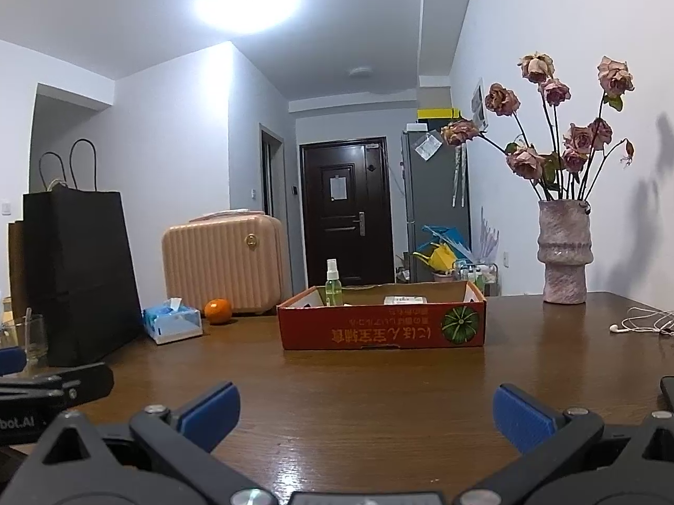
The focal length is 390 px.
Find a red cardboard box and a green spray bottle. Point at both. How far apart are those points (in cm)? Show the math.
Red cardboard box: at (382, 325), depth ≈ 58.9 cm
Green spray bottle: at (334, 284), depth ≈ 76.9 cm
Gap across the image ≈ 11.1 cm
Depth gap = 76.9 − 58.9 = 18.0 cm
Total distance = √(gap across the image² + depth gap²) = √(11.1² + 18.0²) = 21.1 cm
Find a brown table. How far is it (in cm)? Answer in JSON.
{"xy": [367, 387], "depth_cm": 45.6}
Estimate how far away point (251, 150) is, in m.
3.451
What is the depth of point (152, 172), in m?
2.967
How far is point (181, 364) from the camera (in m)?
0.562
